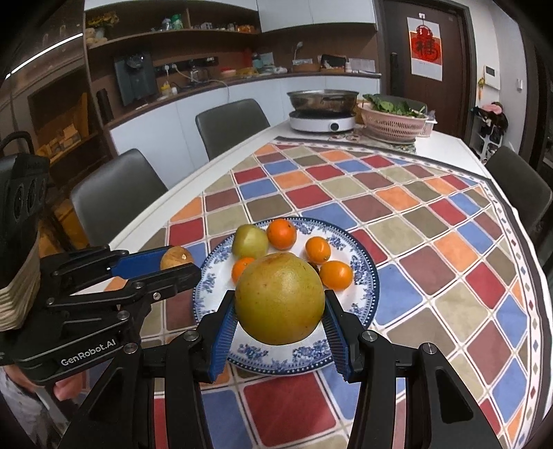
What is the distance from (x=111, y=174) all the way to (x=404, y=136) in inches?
40.38

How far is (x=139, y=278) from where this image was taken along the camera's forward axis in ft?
0.351

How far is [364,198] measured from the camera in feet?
1.163

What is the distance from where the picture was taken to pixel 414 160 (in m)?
0.470

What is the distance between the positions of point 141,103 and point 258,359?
149.3 centimetres

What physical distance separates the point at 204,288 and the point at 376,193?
32.9 centimetres

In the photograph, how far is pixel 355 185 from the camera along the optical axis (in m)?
0.389

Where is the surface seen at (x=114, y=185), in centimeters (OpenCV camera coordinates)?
(-62.5, -19.8, 61.1)

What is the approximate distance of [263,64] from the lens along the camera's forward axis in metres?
1.677

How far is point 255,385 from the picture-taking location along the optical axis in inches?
6.45

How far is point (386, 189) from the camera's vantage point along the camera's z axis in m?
0.371

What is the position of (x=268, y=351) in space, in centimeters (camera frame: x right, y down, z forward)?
(-1.1, 10.7, 18.0)

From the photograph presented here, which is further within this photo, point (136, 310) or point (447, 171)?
point (447, 171)

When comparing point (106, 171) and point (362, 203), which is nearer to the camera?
point (362, 203)

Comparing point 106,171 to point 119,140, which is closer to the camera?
point 106,171

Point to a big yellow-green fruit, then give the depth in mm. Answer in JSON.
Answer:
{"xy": [279, 298], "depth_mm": 94}

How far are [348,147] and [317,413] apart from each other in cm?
60.1

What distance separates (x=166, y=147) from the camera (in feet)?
2.899
